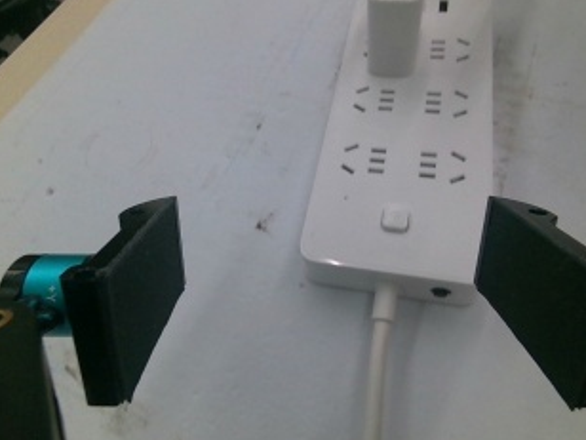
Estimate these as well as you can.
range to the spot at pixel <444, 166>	8in
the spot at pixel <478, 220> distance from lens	7in
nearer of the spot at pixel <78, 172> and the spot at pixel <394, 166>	the spot at pixel <394, 166>
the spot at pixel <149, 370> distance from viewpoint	8in
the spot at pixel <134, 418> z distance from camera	8in
